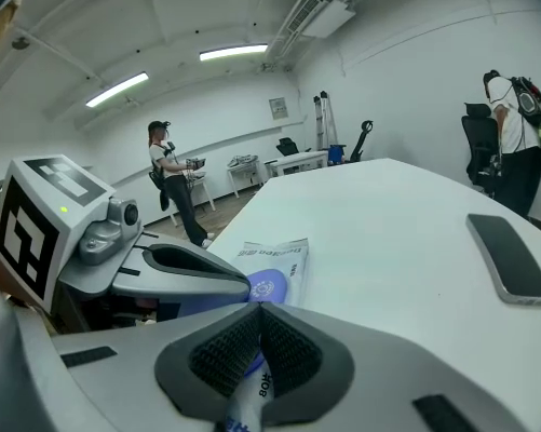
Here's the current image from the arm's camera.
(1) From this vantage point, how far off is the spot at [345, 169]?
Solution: About 0.661 m
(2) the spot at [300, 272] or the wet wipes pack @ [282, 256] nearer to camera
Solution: The spot at [300, 272]
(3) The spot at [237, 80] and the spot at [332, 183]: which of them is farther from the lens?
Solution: The spot at [237, 80]
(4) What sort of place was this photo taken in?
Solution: A white-walled indoor workspace
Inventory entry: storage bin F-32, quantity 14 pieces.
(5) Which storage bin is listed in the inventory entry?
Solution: The entry lists storage bin F-32.
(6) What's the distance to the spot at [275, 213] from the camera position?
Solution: About 0.389 m
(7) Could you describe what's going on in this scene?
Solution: A gripper with dark textured fingertips is near a pale package with a purple-blue part, by a table. Two people wearing dark gear stand in the room, one toward the left and one at the far right. There is also a dark phone-like object on the right, with desks and a ladder at the back.
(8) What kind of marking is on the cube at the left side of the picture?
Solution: It has black and white square patterns that look like fiducial markers.
